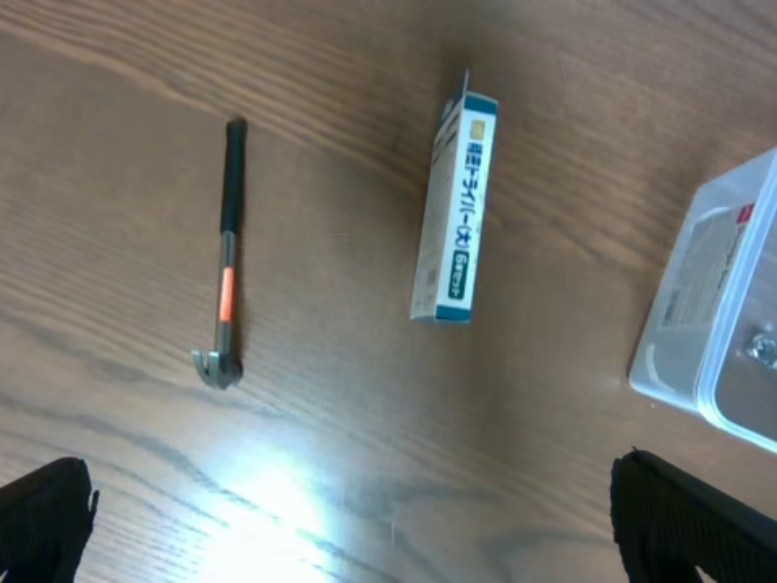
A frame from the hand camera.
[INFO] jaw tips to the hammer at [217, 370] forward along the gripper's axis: 0.20 m
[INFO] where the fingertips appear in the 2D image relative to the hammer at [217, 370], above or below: below
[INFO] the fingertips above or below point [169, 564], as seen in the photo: above
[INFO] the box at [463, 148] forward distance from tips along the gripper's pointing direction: 0.24 m
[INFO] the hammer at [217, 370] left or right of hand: left
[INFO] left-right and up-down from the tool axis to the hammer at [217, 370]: 0.08 m to the left / 0.11 m down
